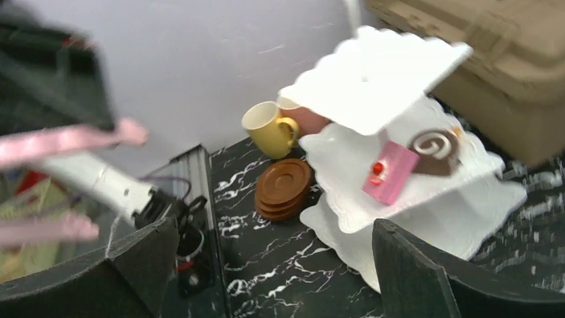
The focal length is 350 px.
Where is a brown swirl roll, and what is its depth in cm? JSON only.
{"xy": [433, 144], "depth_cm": 40.4}
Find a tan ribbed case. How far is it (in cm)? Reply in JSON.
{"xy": [528, 52], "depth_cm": 38.5}
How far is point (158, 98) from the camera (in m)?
0.778
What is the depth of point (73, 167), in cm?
53.1
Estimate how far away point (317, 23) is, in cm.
75.4
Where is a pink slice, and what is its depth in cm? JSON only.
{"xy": [390, 175], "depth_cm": 38.3}
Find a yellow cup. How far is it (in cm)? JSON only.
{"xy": [269, 126], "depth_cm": 66.8}
